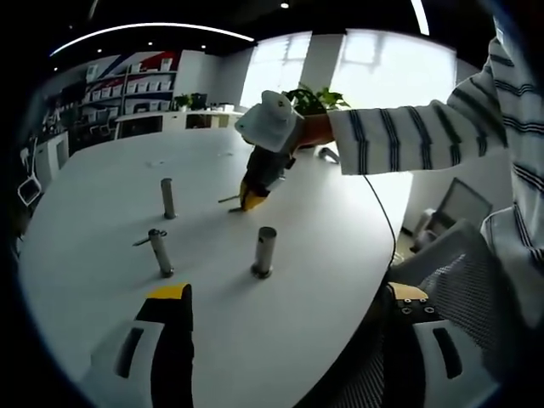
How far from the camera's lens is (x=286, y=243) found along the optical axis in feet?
0.90

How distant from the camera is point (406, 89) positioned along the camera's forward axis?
152.0cm

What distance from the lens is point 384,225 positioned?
1.287 feet

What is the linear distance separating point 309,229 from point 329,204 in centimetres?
13.2

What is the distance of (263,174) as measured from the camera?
28.2cm

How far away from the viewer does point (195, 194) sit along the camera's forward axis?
33.4 centimetres

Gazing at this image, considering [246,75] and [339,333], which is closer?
[339,333]

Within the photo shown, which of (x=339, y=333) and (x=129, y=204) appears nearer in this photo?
(x=339, y=333)

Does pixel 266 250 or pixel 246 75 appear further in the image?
pixel 246 75

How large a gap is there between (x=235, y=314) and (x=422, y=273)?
0.26m

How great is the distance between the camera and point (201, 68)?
3.51m

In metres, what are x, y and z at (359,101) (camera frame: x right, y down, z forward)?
(1.036, -1.472, 2.015)

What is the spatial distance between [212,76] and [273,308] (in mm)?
5795

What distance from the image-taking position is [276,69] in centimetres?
278.5

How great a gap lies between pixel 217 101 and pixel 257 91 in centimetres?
176.0

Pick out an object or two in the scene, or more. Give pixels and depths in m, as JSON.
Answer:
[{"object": "pins", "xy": [264, 252], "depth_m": 0.188}]

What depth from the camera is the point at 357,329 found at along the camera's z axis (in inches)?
6.92

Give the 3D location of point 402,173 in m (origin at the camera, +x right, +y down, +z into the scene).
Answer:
(0.956, -0.281, 1.224)
